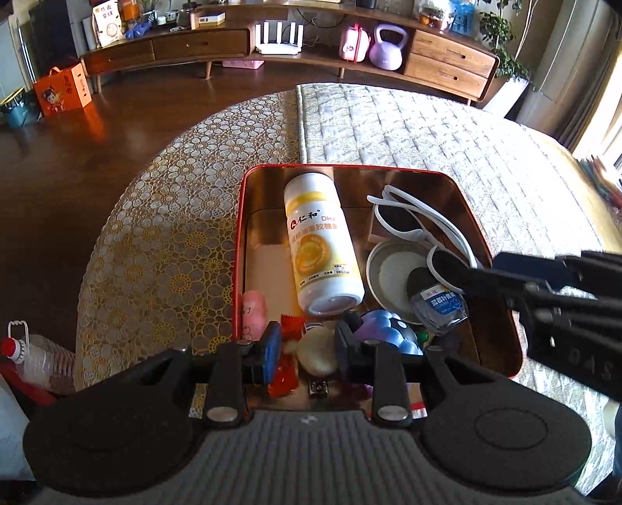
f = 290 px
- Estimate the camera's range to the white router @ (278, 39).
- 131.6 centimeters
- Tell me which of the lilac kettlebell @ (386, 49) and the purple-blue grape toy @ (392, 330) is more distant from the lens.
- the lilac kettlebell
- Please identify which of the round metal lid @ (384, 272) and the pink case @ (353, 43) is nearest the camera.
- the round metal lid
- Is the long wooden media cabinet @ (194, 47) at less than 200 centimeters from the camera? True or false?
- true
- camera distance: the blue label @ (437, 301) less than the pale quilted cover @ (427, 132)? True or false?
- true
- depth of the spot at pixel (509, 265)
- 14.6 centimeters
